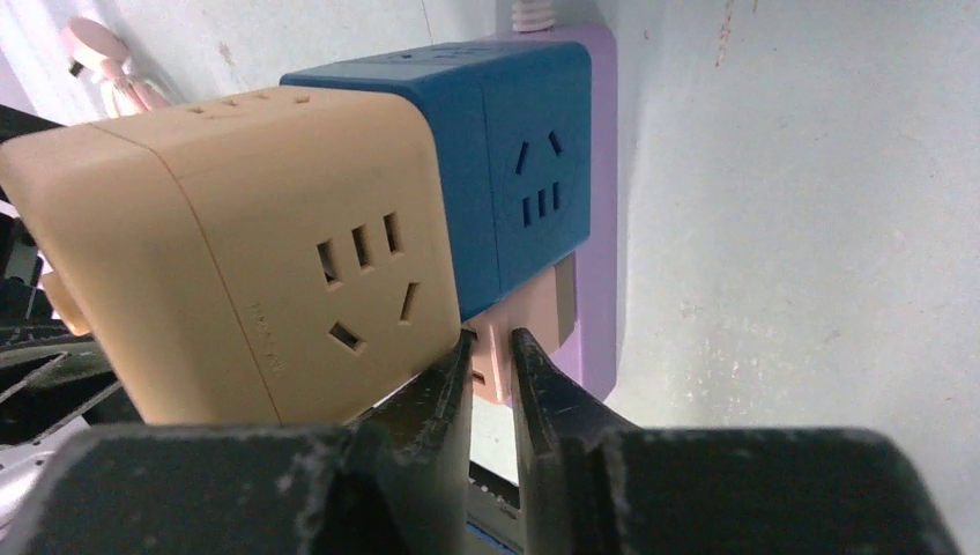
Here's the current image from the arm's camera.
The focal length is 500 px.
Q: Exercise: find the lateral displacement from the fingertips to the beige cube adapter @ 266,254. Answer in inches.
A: That's 1.4 inches left.
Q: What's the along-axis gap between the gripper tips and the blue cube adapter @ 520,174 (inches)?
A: 0.7 inches in the pointing direction.
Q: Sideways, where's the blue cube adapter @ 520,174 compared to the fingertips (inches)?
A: Estimate: 0.3 inches right.
